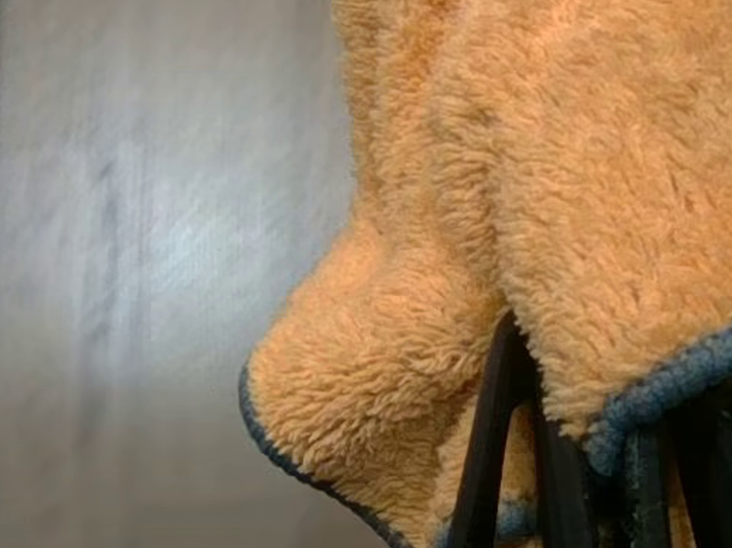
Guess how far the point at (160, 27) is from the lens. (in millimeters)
829 mm
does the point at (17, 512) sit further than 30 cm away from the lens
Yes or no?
yes
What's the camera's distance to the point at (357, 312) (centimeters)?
13.8 cm
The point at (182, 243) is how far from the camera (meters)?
0.770 m
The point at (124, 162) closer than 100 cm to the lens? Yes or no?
yes
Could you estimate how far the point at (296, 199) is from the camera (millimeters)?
762 mm
